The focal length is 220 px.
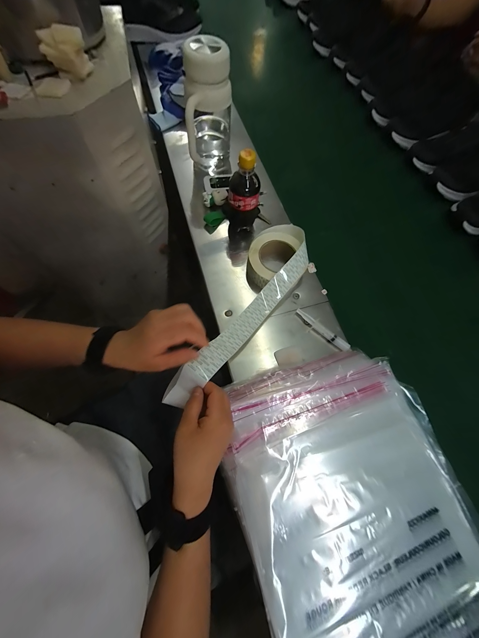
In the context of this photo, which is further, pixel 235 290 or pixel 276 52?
pixel 276 52

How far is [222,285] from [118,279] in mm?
524

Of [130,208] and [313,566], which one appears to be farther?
[130,208]

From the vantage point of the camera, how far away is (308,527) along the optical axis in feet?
0.92

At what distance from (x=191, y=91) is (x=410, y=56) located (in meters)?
0.82

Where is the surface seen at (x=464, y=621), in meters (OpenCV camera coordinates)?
(0.269, 0.361, 0.265)

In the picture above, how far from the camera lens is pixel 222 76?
0.43 meters

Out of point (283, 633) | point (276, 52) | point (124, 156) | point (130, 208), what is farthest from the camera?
point (276, 52)

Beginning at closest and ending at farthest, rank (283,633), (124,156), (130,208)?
(283,633) < (124,156) < (130,208)

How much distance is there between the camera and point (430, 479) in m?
0.31

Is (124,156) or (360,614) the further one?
(124,156)

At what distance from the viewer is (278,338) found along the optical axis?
1.432 feet

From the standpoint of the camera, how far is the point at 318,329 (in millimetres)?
437

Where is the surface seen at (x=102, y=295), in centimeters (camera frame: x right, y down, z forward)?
(-50.8, -8.8, 82.6)

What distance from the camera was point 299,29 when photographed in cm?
95.2

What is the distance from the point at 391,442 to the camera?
33.5 centimetres

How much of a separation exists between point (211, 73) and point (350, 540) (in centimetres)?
77.7

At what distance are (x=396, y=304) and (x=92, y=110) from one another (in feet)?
2.38

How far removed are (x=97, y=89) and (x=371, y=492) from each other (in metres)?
0.77

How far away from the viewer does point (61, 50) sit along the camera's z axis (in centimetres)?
36.1

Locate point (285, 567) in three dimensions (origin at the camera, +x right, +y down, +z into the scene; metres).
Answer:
(0.055, 0.297, 0.265)

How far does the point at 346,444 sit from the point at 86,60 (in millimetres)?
775

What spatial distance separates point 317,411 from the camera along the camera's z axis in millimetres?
341
